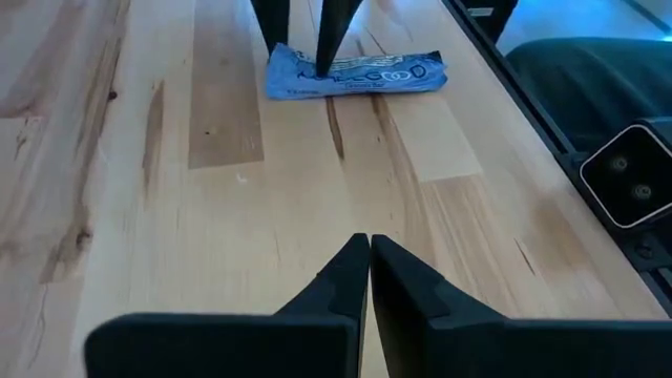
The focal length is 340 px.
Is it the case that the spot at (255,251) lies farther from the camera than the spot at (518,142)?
No
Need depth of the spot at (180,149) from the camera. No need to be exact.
Around 20 cm.
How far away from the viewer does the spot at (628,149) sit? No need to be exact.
Approximately 17 cm.
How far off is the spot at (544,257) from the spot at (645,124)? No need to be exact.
That's roughly 8 cm.
